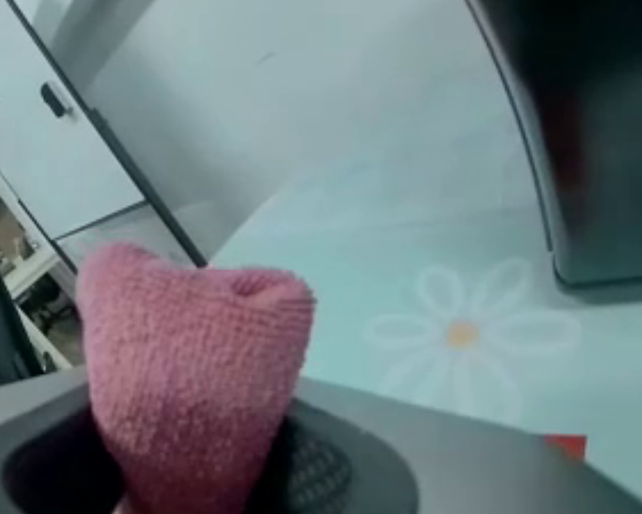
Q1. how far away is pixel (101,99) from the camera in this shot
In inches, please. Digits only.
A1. 40.8

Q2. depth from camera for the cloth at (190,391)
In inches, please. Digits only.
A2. 2.3

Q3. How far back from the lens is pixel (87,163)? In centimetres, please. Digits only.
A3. 86.1

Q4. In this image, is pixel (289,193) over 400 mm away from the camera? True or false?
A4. true

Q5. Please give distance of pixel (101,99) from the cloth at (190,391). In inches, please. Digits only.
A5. 55.2

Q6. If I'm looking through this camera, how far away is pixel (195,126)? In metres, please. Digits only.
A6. 1.006

